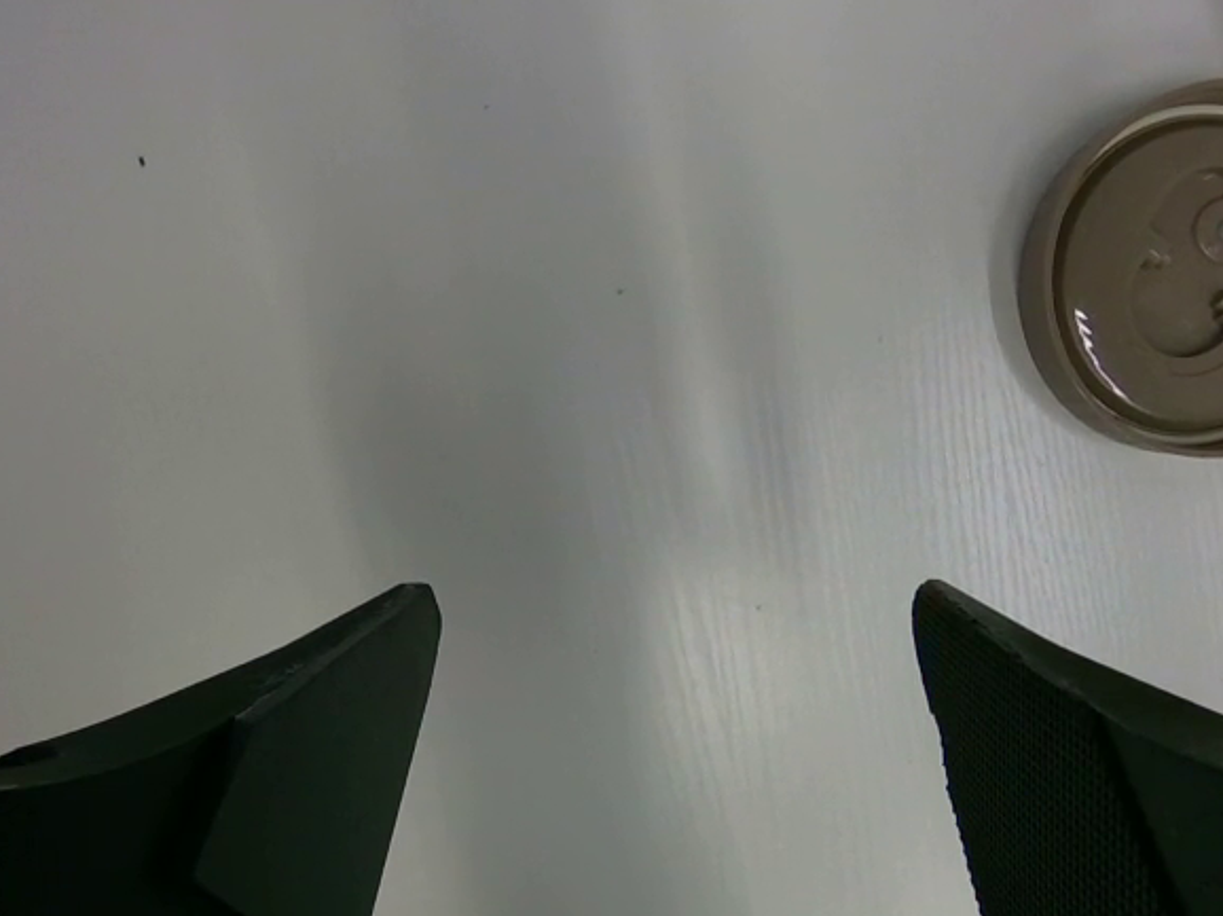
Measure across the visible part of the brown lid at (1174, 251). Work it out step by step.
True span ≈ 11.1 cm
Edges: (1174, 94), (1174, 449)
Apparent span = 449 − 94 = 355 px
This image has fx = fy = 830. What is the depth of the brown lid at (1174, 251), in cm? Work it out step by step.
Distance from the camera = focal length × true span / apparent span = 830 × 11.1 / 355 = 26.0 cm
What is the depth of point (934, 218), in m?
0.27
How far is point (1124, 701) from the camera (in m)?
0.09
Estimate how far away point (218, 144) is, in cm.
25.1
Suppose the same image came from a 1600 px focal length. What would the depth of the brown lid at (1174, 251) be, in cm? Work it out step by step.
Distance from the camera = focal length × true span / apparent span = 1600 × 11.1 / 355 = 50.0 cm
